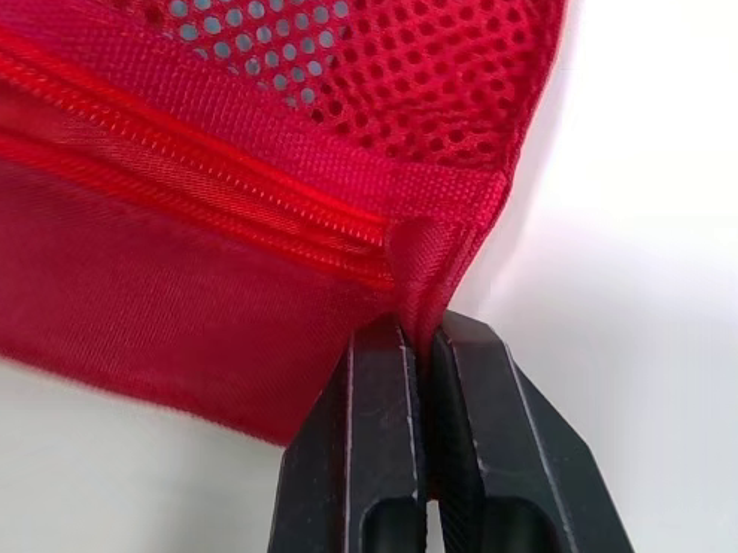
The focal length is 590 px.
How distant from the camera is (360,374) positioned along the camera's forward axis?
7.0 cm

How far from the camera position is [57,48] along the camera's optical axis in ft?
0.28

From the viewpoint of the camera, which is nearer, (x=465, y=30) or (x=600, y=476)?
(x=600, y=476)

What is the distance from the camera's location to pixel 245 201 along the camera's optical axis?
0.312ft

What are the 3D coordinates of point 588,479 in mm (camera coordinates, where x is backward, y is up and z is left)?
(-62, -22, -24)

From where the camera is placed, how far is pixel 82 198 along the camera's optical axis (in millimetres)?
97

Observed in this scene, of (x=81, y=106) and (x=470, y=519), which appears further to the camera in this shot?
(x=81, y=106)

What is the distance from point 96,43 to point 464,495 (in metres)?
0.08

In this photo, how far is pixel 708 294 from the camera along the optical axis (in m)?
0.11

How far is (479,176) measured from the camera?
98mm

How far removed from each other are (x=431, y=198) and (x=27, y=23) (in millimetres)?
67

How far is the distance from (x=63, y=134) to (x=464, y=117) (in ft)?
0.22

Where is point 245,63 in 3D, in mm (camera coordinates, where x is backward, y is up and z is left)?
(-103, 37, 22)

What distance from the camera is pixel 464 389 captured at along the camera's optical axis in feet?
0.23

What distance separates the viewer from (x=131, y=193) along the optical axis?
9.6cm

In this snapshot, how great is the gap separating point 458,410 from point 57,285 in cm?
7.1

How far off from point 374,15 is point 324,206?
0.04 meters

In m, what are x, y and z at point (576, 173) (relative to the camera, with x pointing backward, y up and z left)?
(-0.118, 0.021, -0.041)

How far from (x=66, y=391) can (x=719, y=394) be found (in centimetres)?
11.6

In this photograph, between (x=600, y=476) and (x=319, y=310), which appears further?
(x=319, y=310)

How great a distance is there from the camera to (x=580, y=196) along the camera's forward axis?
0.12 metres
